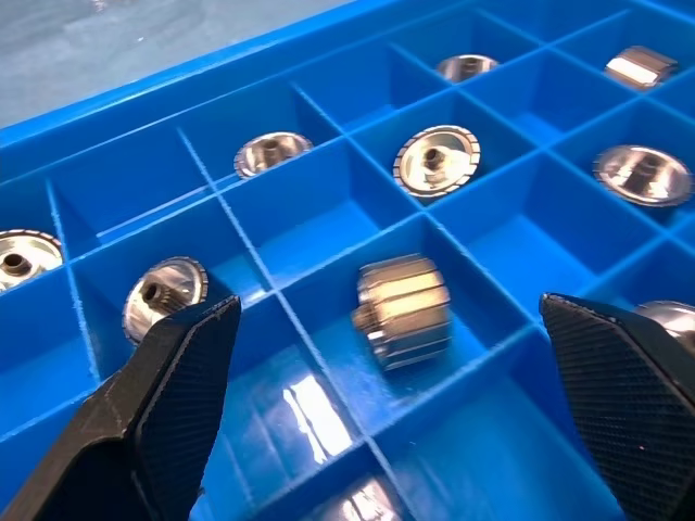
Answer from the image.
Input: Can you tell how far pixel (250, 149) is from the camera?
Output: 0.180 meters
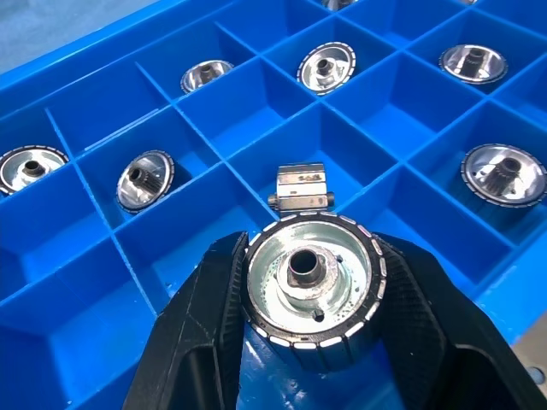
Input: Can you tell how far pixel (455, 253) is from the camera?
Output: 0.135 meters
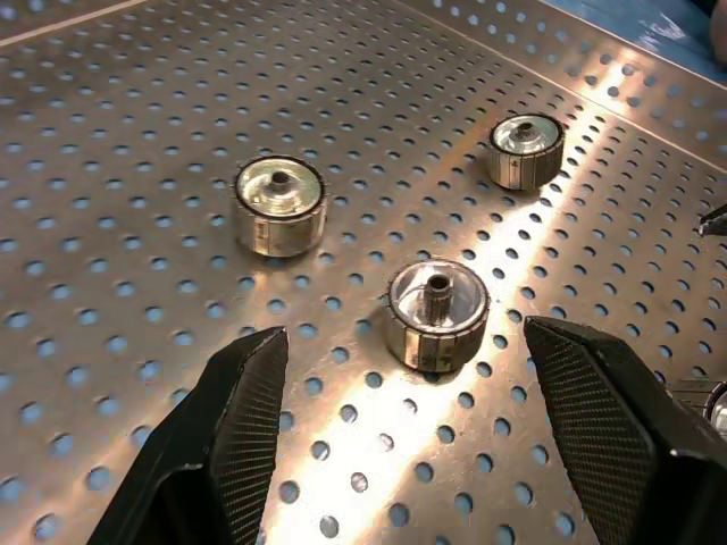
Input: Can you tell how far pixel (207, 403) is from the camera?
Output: 0.071 meters
